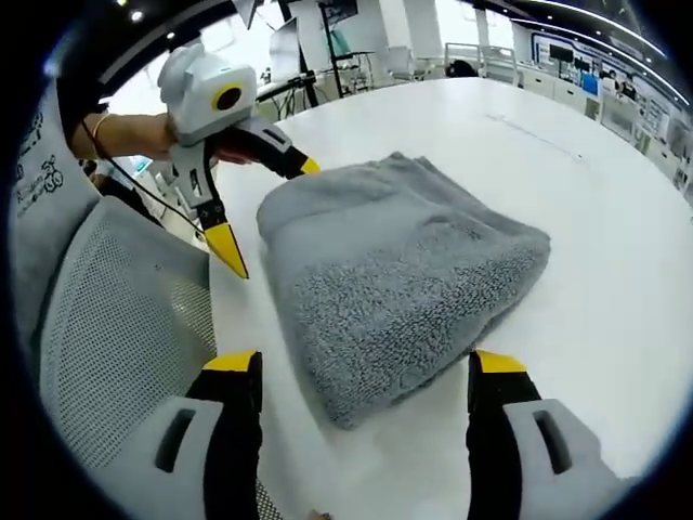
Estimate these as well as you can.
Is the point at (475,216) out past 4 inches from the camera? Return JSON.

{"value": true}

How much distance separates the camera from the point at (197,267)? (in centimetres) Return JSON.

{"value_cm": 23.4}

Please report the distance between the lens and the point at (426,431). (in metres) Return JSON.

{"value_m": 0.103}

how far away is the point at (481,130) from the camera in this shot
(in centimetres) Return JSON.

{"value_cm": 33.0}

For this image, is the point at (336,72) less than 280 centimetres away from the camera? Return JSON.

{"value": true}

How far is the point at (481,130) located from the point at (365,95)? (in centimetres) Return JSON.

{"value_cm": 46.5}

